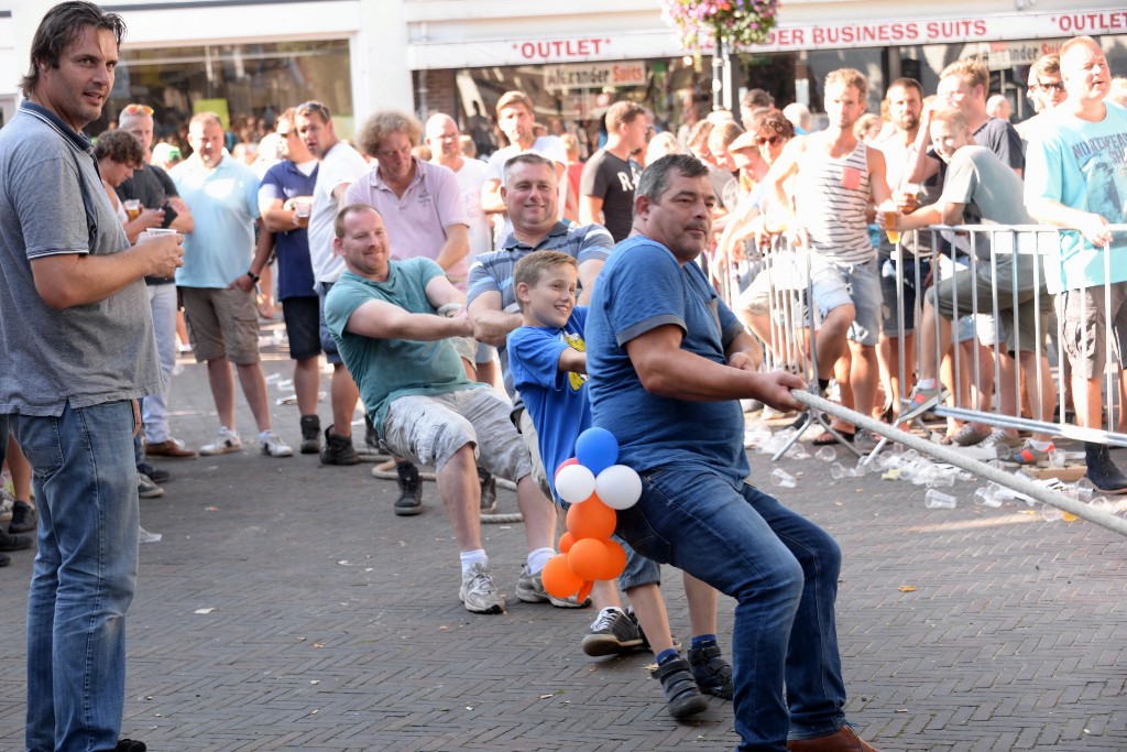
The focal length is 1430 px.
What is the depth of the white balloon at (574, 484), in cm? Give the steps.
Endpoints: (554, 483), (595, 483)
True span ~ 11.7 cm
Apparent span = 595 - 554 = 41 px
Depth = focal length * true span / apparent span = 1430 * 11.7 / 41 = 408.1 cm
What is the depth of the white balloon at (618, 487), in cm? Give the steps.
Endpoints: (595, 487), (642, 487)
True span ~ 13.3 cm
Apparent span = 642 - 595 = 47 px
Depth = focal length * true span / apparent span = 1430 * 13.3 / 47 = 404.7 cm
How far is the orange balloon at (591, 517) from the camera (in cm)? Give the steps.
Endpoints: (566, 518), (617, 518)
True span ~ 14.7 cm
Apparent span = 617 - 566 = 51 px
Depth = focal length * true span / apparent span = 1430 * 14.7 / 51 = 412.2 cm
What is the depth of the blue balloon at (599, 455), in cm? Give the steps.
Endpoints: (596, 427), (596, 476)
True span ~ 14.1 cm
Apparent span = 476 - 427 = 49 px
Depth = focal length * true span / apparent span = 1430 * 14.1 / 49 = 411.5 cm
